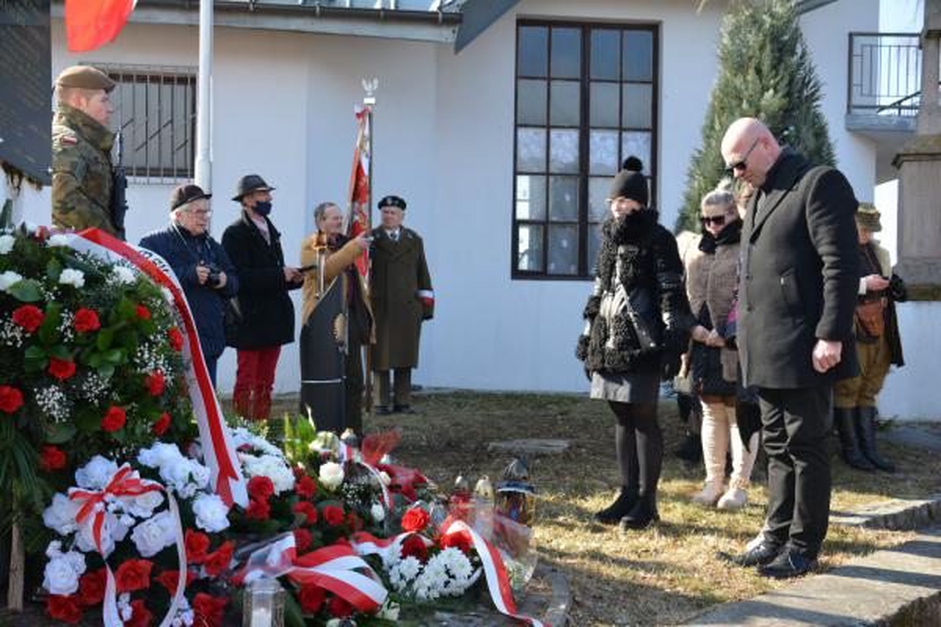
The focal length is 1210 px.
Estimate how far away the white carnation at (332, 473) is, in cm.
508.2
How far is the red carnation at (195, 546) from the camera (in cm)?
392.0
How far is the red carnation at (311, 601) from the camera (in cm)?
407.2
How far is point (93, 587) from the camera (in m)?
3.73
